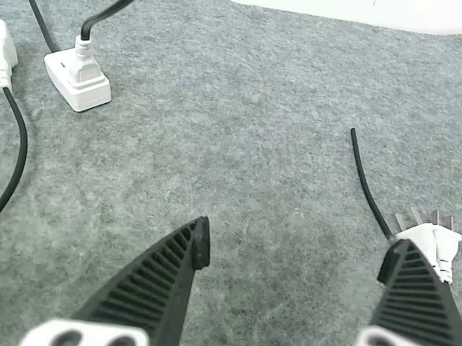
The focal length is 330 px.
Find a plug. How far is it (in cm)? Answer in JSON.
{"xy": [76, 75], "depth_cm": 21.4}
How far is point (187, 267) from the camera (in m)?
0.109
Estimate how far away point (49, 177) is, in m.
0.198
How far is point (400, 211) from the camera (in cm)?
23.5
